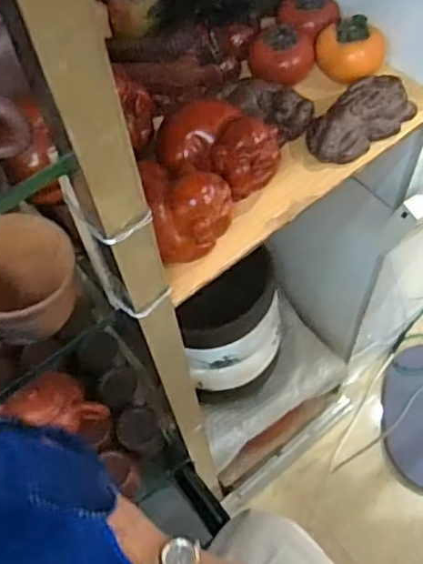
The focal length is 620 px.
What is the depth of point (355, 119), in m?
0.522
